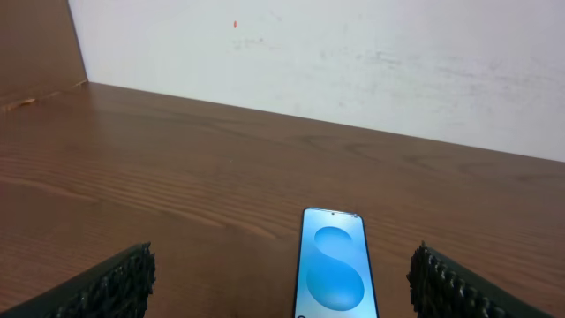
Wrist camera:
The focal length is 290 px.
The distance from the camera to the pale wall at column 354, row 61 is 0.55m.
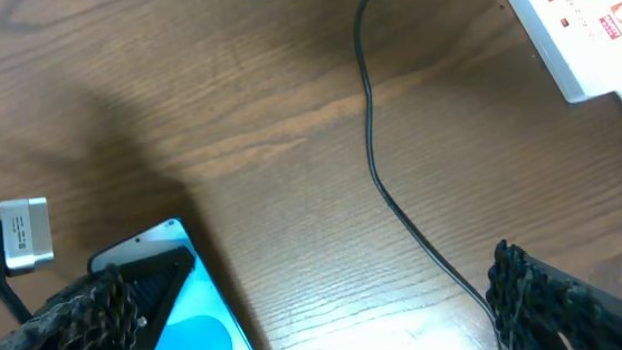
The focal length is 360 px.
The distance from the camera to the socket at column 575, row 16 is 0.27m.
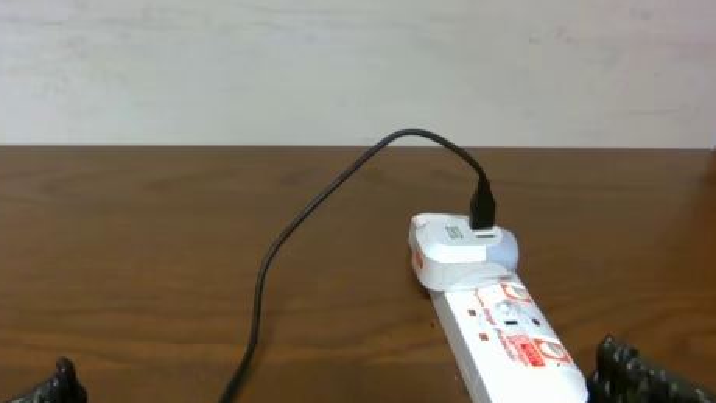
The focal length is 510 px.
The distance from the camera to the socket at column 503, row 353 is 0.30m.
